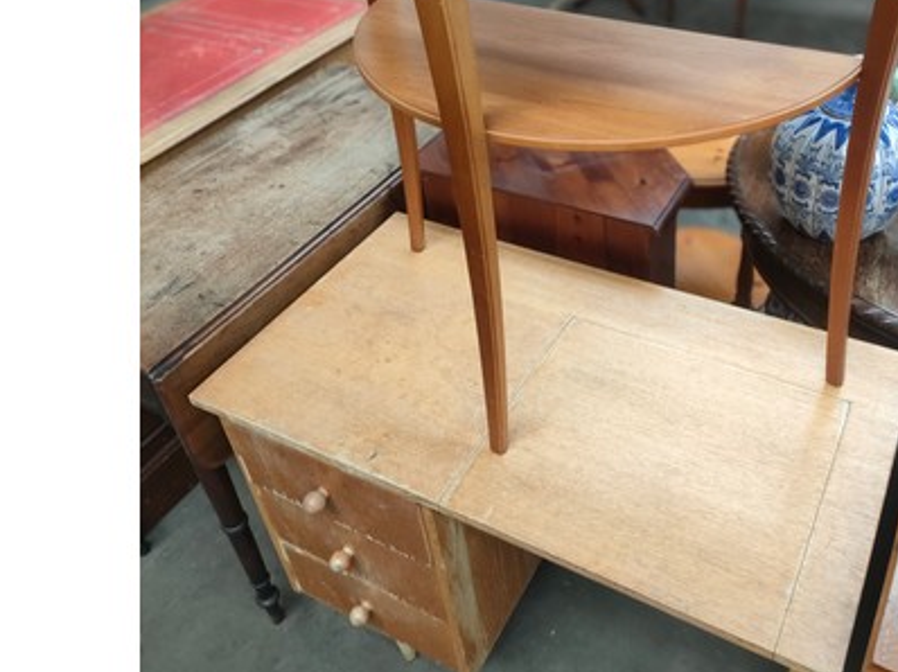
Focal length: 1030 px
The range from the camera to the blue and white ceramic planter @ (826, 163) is 1.52 m.
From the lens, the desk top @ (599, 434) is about 1.41 m away.
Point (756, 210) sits 1.68 m from the camera.
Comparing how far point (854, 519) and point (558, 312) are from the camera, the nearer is point (854, 519).
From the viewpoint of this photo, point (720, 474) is 1.35 m away.
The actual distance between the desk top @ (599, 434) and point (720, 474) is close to 0.17 m.
